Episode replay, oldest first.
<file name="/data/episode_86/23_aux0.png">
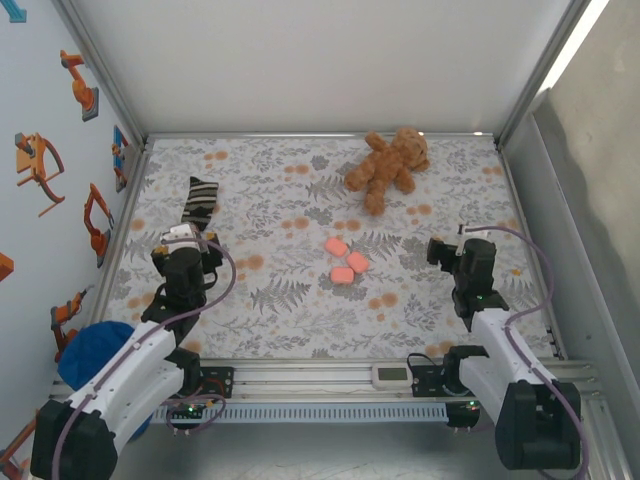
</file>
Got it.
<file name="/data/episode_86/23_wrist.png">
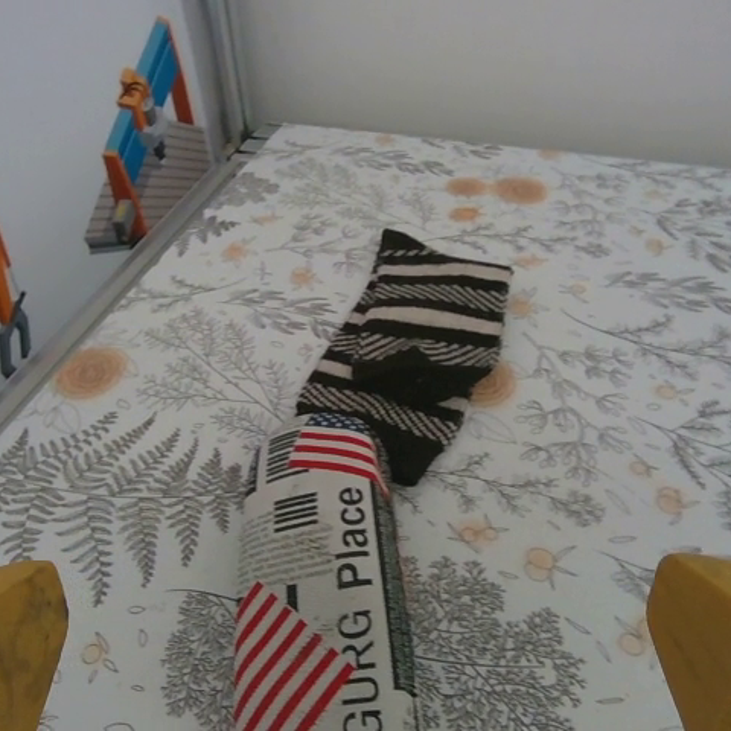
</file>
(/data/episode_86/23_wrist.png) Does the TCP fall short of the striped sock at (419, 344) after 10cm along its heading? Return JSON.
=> {"answer": true}
